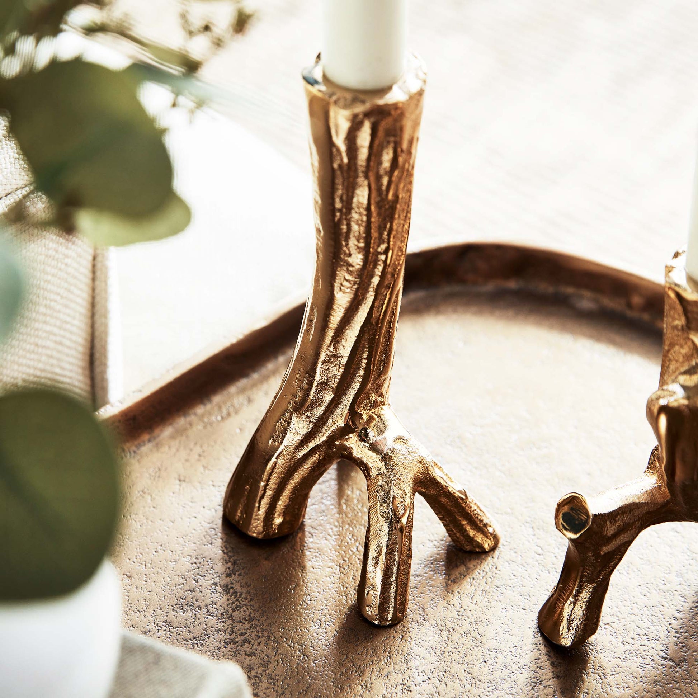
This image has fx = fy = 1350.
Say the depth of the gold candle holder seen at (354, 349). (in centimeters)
approximately 38.5 centimeters
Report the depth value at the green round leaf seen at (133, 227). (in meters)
approximately 0.271 meters
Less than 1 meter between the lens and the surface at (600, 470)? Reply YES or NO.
YES
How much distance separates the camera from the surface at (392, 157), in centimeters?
approximately 34.7 centimeters
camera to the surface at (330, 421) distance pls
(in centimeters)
approximately 39.6 centimeters
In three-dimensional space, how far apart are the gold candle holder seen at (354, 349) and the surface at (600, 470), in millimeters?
approximately 107 millimeters
